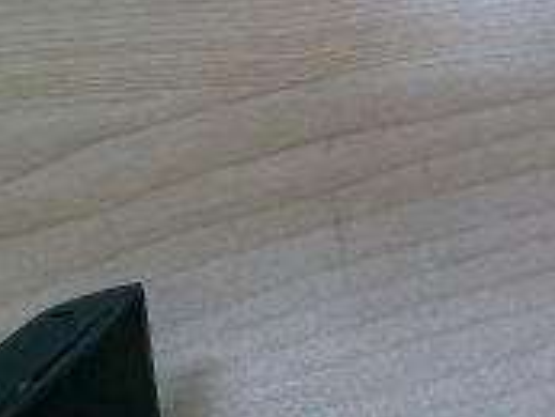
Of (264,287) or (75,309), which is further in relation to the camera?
(264,287)

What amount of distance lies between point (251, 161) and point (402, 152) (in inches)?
1.00

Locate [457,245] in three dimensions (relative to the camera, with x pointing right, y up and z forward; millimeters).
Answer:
(28, -6, 107)

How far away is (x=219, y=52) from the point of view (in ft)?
0.449

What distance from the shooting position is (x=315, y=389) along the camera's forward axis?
99 millimetres

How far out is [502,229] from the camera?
0.107 meters

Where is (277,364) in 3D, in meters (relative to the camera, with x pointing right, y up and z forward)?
(0.000, -0.023, 0.102)

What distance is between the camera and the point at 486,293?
102 millimetres

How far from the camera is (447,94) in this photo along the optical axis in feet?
0.404

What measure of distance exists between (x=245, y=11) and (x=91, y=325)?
0.081m

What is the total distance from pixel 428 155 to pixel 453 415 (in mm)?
45

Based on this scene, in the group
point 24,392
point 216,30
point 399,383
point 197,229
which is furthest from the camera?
point 216,30

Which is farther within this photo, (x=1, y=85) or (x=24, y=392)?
(x=1, y=85)

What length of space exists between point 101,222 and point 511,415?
7.2 centimetres

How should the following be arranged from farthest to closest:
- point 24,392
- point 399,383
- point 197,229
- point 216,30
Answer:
point 216,30
point 197,229
point 399,383
point 24,392

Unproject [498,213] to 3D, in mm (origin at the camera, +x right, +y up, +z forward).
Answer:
(36, -1, 108)

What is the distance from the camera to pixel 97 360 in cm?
7.7

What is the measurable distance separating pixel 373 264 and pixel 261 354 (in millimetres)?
22

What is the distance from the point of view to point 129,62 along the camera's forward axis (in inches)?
5.48

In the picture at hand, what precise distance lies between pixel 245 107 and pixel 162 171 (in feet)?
0.061

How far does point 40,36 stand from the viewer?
0.146 m

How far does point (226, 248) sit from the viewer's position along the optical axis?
0.374 feet

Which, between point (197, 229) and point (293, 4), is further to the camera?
point (293, 4)
